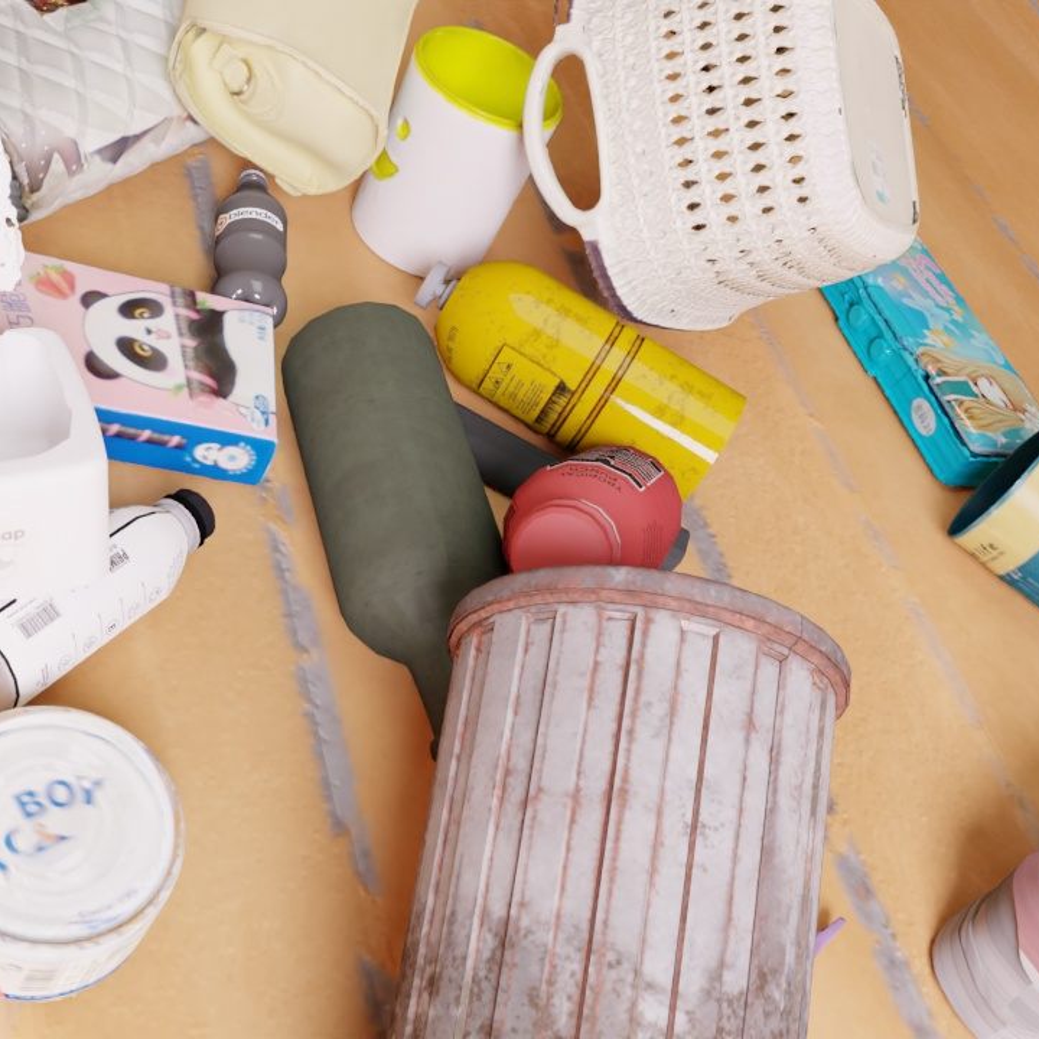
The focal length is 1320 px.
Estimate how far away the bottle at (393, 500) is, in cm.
54.9
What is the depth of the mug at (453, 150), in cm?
70.8
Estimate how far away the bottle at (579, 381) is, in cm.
65.8
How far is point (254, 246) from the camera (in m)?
0.64
